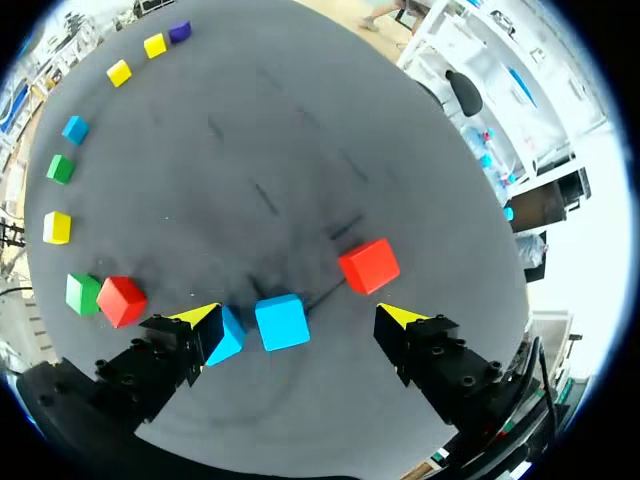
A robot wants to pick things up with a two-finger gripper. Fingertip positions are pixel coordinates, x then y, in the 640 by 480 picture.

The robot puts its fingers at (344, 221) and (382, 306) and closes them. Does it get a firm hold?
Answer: Yes

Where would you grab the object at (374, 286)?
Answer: [[363, 234], [363, 299]]

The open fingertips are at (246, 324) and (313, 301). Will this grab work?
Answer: Yes

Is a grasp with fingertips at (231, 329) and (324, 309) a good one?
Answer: No

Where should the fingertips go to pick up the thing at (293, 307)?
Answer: [[271, 279], [290, 349]]

